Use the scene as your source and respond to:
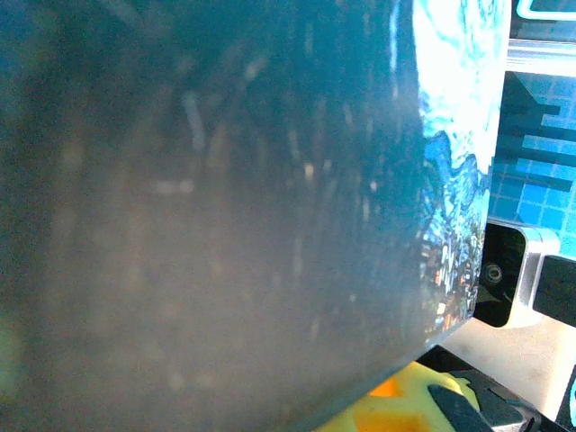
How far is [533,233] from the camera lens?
0.135 m

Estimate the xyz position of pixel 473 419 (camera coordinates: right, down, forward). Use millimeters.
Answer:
(29, 31, 53)

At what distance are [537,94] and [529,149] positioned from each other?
10.1 centimetres

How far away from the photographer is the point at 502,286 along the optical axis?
140 millimetres

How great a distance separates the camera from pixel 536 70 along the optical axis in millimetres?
602

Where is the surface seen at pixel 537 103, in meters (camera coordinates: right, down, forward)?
(0.437, -0.195, 0.606)

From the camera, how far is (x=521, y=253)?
134mm

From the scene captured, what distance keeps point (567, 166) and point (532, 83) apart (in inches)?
6.24

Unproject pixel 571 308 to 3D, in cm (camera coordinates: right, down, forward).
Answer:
(10.7, 3.5, 13.1)

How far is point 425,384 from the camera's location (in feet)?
0.202

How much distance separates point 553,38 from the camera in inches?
22.65

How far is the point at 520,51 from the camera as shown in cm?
60.3

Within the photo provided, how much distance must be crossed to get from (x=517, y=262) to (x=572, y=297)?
2.2 centimetres

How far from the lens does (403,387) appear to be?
6.1cm

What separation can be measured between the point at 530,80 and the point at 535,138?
0.345 ft

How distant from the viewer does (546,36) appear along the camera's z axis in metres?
0.576

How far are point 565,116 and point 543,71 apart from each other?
0.087 meters
